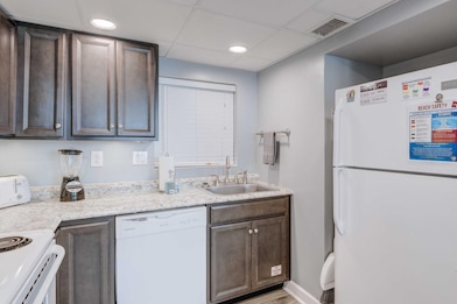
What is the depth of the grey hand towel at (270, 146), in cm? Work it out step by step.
Edges: (270, 131), (270, 165)
True size ≈ 35.7 cm
Apparent size = 165 - 131 = 34 px
Focal length ≈ 270 px
Distance from the camera = focal length * true size / apparent size = 270 * 35.7 / 34 = 283.5 cm
